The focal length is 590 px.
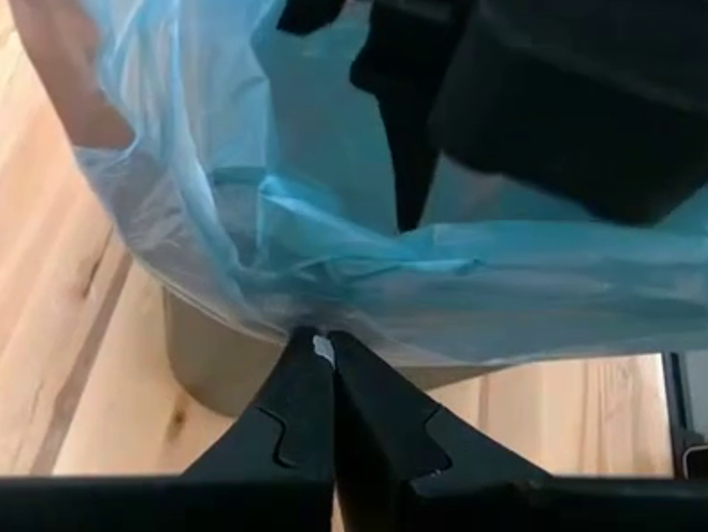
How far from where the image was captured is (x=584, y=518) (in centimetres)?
3.8

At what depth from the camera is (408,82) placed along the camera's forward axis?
0.17 metres

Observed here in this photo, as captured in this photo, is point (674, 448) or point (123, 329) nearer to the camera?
point (123, 329)

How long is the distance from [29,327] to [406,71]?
0.769 feet

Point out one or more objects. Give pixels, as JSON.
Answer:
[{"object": "light blue bag", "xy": [238, 202]}]

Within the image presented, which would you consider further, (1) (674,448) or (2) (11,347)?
(1) (674,448)

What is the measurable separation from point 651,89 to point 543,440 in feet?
1.06

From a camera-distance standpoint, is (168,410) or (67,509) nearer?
(67,509)

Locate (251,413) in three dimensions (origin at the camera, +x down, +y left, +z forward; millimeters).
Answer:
(18, 13, 72)

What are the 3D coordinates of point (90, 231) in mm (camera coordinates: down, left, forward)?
(-20, 151, 319)

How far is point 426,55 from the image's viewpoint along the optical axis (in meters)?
0.16

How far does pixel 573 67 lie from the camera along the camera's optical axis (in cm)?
9.1

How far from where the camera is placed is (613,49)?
0.296 ft

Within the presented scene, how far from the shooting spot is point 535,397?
1.272ft

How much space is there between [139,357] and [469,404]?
0.20m

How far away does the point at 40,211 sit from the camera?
311mm

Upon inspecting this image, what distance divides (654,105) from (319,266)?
6.1 cm

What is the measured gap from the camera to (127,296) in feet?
1.02
